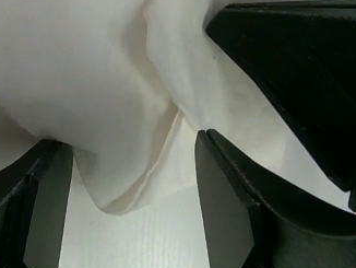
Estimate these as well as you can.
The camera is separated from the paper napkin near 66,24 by 135 mm.
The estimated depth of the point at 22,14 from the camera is 126 mm.
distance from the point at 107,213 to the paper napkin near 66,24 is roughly 80 mm
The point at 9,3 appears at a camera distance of 122 mm.
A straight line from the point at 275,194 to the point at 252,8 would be 92 mm long.
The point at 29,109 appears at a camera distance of 138 mm.
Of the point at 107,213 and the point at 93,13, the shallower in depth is the point at 93,13.
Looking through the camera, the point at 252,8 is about 163 mm away.
